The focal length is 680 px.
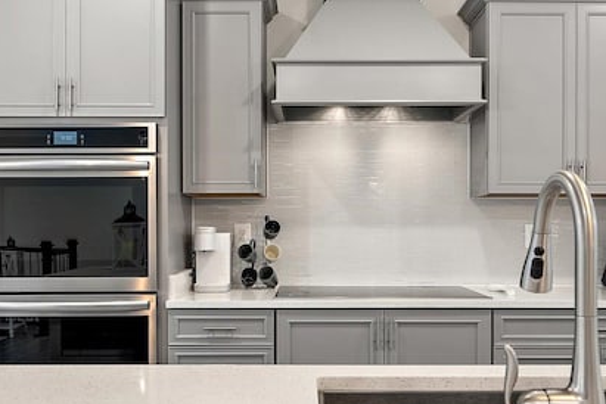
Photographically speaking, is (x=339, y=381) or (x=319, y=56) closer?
(x=339, y=381)

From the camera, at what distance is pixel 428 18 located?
10.7 ft

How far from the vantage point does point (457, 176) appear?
365 cm

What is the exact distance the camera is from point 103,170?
9.65 ft

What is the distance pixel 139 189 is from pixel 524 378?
6.30 feet

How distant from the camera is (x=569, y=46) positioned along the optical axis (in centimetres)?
325

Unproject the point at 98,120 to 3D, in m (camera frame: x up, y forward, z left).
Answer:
(0.35, 2.98, 0.87)

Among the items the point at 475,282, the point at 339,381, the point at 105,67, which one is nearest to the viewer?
the point at 339,381

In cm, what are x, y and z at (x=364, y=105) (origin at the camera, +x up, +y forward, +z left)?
(47, 327, -30)

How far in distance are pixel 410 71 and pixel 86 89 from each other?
56.5 inches

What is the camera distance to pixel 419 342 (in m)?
3.01

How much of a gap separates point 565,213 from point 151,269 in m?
2.15

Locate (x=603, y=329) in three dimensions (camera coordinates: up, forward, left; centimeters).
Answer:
(-56, 294, -132)

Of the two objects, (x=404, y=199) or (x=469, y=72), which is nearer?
(x=469, y=72)

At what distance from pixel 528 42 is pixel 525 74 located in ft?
0.53

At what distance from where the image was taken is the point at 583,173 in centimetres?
325

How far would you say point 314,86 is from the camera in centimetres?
312

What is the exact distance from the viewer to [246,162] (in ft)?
10.9

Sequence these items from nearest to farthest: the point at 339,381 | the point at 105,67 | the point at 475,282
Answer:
the point at 339,381, the point at 105,67, the point at 475,282

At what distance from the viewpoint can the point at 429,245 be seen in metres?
3.66

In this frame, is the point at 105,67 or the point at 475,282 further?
the point at 475,282

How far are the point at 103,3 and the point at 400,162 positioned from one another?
1.67m

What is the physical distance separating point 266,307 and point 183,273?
0.51 meters
